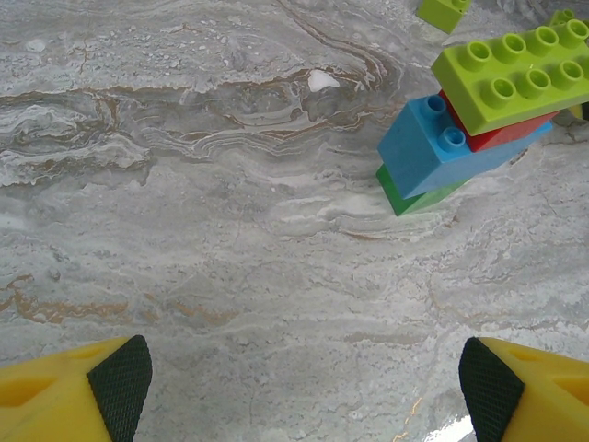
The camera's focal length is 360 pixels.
To be at the long lime-green brick seen at (483, 77), must the green brick seen at (443, 14) go farther from the camera or closer to it?
1. farther
2. closer
2
Along the camera's depth axis, is the light blue brick seen at (426, 154) closer or farther than the green brick seen at (443, 14)?
1. farther
2. closer
2
Keeping the gripper fixed, does the green brick seen at (443, 14) need to slide rightward to come in line with it?
1. No
2. Yes
1
Going sideways, which direction moves the gripper away from the long lime-green brick seen at (483, 77): right or left?
1. left
2. right
1
